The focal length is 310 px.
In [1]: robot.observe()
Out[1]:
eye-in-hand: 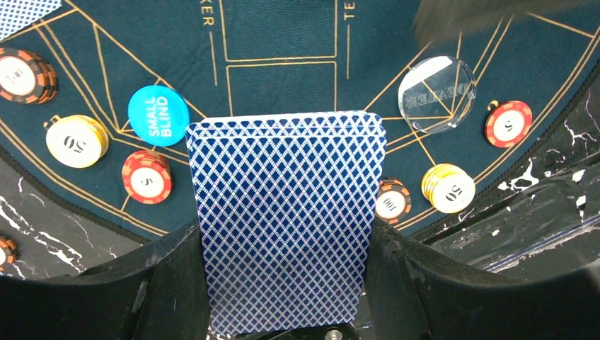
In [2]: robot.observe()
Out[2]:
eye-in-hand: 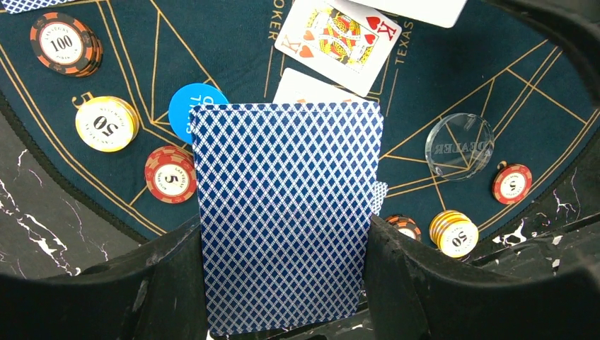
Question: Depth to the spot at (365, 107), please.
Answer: 0.10 meters

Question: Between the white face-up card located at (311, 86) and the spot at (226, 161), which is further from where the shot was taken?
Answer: The white face-up card located at (311, 86)

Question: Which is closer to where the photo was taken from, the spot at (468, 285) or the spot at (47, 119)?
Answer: The spot at (468, 285)

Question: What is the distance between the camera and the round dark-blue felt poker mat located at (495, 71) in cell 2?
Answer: 0.27 meters

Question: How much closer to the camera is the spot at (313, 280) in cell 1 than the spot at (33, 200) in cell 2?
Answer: 0.14 meters

